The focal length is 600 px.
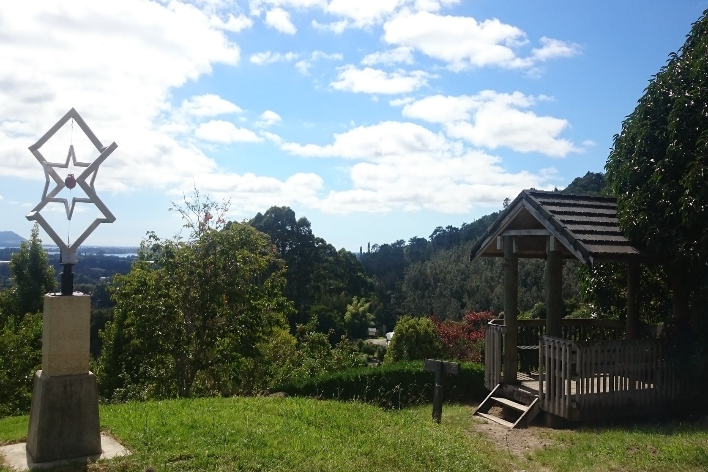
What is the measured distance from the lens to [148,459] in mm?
6249

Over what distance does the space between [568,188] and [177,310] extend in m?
35.7

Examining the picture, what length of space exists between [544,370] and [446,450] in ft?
11.9

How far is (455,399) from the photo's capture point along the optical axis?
13.6 m

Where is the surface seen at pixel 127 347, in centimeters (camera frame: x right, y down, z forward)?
(-605, 299, 1589)

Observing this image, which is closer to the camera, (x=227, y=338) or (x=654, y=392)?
(x=654, y=392)

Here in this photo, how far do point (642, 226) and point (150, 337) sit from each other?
10.3 metres

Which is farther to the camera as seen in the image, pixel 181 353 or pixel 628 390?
pixel 181 353

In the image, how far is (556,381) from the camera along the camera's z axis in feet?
32.3

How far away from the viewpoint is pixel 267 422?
26.0 ft

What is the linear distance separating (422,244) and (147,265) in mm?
62644

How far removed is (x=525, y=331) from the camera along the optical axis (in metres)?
13.3

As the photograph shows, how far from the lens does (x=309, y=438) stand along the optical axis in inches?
288

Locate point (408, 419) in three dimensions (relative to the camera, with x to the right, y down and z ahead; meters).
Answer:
(0.83, 2.81, 9.18)

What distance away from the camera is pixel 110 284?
48.8 ft

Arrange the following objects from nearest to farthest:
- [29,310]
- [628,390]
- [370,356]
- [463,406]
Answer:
[628,390] < [463,406] < [29,310] < [370,356]

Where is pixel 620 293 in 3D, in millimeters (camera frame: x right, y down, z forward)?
(5966, 1276, 13414)

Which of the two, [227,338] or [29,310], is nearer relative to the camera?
[227,338]

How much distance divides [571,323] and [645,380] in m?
2.96

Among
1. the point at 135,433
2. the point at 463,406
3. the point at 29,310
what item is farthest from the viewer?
the point at 29,310

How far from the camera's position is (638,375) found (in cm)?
994

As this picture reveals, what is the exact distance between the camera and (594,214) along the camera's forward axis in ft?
35.6

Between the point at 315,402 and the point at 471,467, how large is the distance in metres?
3.64
